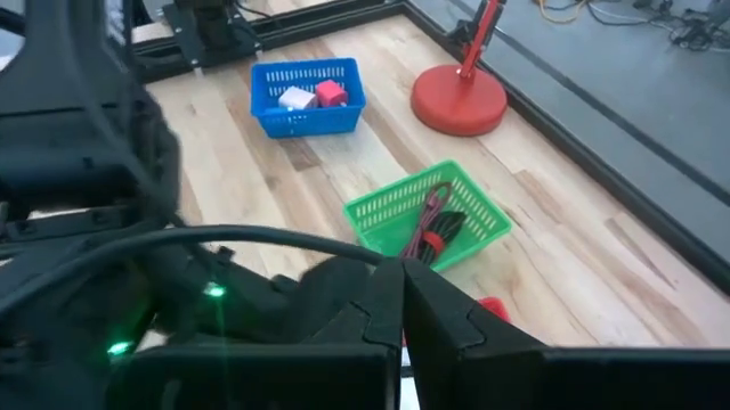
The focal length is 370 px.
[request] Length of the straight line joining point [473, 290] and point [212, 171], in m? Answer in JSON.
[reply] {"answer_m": 0.367}
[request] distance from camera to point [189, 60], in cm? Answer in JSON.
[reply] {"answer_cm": 59.1}
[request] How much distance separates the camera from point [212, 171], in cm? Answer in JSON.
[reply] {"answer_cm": 49.9}
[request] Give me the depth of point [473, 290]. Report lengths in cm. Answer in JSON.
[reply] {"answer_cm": 41.5}
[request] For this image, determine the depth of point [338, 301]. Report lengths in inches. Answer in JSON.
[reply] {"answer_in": 7.6}
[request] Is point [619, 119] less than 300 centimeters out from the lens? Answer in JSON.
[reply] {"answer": true}
